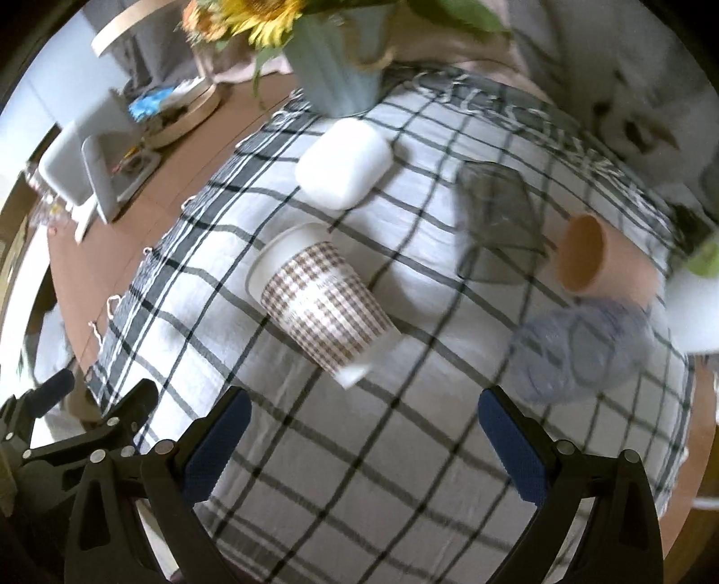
Q: Distance from the spot at column 315, row 239 to the spot at column 151, row 440 in millimetres?
A: Best guess: 244 mm.
Q: Looking at this photo, what's the depth of the spot at column 315, row 239 in millimetres?
A: 165 mm or so.
Q: What distance separates the spot at column 394, row 333 from the camera in millimetres?
A: 166 mm from the camera.
Q: Distance of the spot at column 219, row 267 from the lens in millimetres?
A: Estimated at 235 mm.
